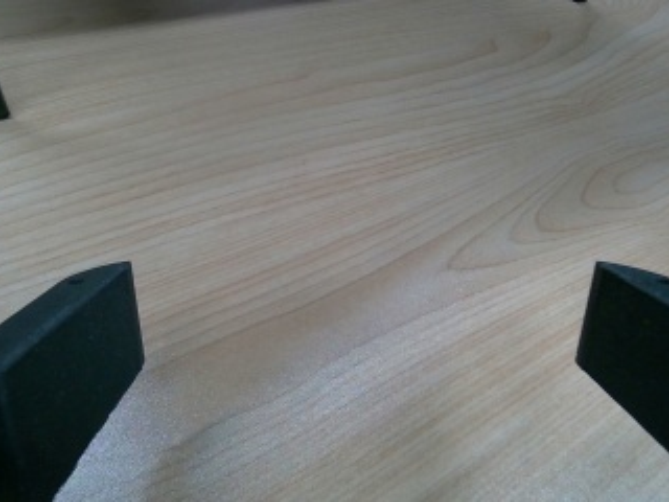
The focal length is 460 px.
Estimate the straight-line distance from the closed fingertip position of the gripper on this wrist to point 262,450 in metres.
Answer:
0.060

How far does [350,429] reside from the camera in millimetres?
142

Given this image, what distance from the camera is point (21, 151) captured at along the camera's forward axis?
0.646 ft

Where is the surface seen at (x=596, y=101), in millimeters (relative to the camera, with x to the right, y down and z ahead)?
(179, -102, 317)

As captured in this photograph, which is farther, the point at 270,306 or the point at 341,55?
the point at 341,55

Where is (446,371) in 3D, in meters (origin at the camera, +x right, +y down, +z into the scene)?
(0.039, 0.042, 0.160)

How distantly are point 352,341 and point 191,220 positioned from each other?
8.3 centimetres

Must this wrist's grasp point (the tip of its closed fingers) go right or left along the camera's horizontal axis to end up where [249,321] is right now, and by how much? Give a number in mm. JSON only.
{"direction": "left", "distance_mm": 34}

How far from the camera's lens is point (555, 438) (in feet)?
0.493

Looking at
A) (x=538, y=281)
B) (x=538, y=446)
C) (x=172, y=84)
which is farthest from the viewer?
(x=172, y=84)

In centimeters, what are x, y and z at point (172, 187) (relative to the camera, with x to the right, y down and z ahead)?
(-7.1, -2.8, 19.6)

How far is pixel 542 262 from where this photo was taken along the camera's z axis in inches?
8.01

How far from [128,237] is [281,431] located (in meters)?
0.097

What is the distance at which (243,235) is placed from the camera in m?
0.185

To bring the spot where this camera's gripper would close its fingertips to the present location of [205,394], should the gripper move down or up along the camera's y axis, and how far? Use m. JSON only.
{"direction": "down", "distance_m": 0.037}

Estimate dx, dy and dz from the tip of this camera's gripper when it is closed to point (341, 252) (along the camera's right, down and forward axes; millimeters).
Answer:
(-1, -7, 74)

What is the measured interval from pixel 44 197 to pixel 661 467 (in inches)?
9.60

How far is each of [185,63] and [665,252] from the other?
276 mm

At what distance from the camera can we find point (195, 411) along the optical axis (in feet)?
0.449

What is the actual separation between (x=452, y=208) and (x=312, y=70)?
136 mm

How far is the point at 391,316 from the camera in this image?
0.564 ft

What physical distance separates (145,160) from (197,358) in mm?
105

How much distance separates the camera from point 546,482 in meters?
0.140

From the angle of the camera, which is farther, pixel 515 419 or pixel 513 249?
pixel 513 249

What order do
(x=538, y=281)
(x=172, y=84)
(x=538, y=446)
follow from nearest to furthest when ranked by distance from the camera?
(x=538, y=446), (x=538, y=281), (x=172, y=84)

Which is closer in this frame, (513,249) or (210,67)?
(513,249)

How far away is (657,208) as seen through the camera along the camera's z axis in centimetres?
24.2
